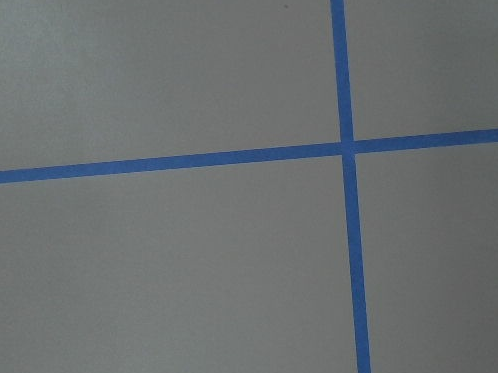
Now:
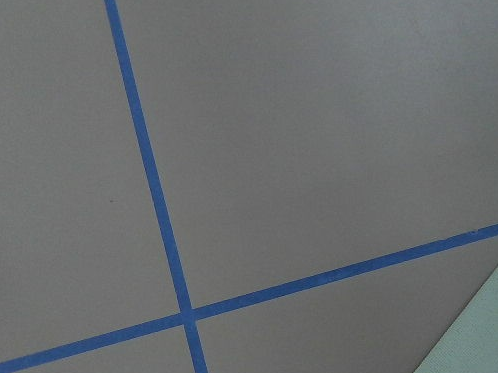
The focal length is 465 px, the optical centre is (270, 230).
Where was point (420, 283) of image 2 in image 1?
out of view
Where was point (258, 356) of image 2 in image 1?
[416, 204]
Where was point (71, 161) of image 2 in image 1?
out of view
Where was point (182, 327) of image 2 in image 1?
[340, 157]
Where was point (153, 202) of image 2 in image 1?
[331, 15]
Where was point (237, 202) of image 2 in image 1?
[426, 29]
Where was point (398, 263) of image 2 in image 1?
out of view
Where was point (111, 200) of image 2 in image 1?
[286, 6]
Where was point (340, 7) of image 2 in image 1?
out of view
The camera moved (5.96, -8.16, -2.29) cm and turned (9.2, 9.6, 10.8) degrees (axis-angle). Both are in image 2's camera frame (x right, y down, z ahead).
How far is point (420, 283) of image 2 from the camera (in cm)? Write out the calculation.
In image 1: out of view, so can't triangulate
Depth by eye ≈ 40.6 cm
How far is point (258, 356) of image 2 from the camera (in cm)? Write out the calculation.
In image 1: (416, 204)
Lens distortion: small
With the camera's turn undone = (416, 204) rotated by (-9.2, -9.6, -10.8) degrees = (334, 259)
Shift in y = 259 - 356 = -97 px
Pixels from centre = 259 - 230 = 29 px
Depth = (focal length × move down - pixels from centre × move ahead) / shift = (465 × (-8.16) - 29 × (-2.29)) / (-97) = (-3794.4 - (-66.41)) / (-97) = -3727.99 / (-97) = 38.4 cm
